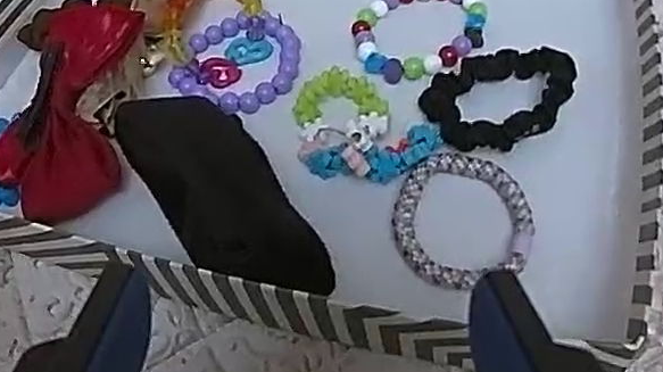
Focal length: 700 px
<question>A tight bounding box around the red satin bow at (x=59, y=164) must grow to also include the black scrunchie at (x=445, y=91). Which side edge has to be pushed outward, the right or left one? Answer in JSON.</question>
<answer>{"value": "right"}</answer>
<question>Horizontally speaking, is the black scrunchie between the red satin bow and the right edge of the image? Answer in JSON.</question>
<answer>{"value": "yes"}</answer>
